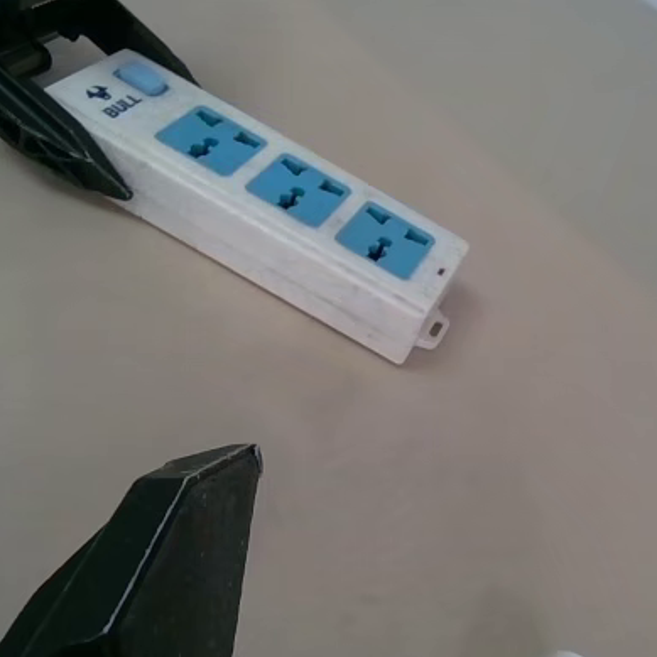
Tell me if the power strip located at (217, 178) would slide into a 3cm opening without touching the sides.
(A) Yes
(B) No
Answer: B
